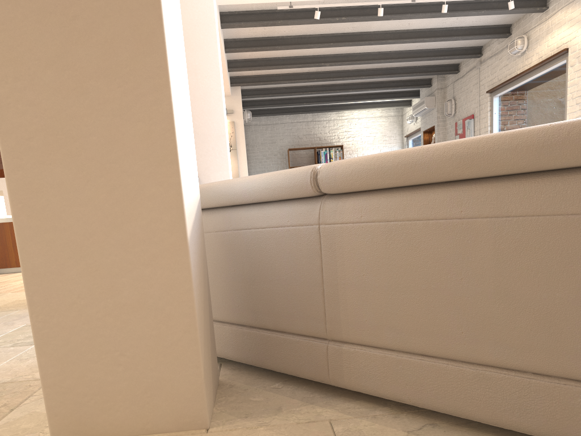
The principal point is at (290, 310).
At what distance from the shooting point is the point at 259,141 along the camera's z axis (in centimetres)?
1205

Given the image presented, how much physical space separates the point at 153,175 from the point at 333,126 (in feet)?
38.3

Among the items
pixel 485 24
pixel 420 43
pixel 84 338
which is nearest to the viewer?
pixel 84 338

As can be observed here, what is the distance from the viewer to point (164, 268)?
1.34 m

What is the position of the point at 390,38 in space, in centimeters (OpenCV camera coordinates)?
(141, -383, 698)

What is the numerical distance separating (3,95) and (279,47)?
6444 millimetres

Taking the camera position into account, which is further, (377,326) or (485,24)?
(485,24)

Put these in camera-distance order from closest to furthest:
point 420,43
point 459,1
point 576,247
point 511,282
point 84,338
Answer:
point 576,247 < point 511,282 < point 84,338 < point 459,1 < point 420,43

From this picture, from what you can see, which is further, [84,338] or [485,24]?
[485,24]

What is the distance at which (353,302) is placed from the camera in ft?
4.76

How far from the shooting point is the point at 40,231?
1.30 meters

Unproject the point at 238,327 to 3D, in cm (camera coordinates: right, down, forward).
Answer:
(-20, 6, 189)

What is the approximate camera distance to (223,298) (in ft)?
6.28

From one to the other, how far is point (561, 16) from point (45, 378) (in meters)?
7.08

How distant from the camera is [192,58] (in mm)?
4686

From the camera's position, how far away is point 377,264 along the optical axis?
53.8 inches

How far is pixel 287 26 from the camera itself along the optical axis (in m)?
6.50

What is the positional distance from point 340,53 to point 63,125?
24.7ft

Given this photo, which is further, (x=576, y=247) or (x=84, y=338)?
(x=84, y=338)

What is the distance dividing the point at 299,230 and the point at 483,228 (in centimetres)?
59

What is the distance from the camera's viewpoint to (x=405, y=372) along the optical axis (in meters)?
1.36

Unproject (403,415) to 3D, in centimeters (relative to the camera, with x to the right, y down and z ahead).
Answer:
(32, 30, 143)

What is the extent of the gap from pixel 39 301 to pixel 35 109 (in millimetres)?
489
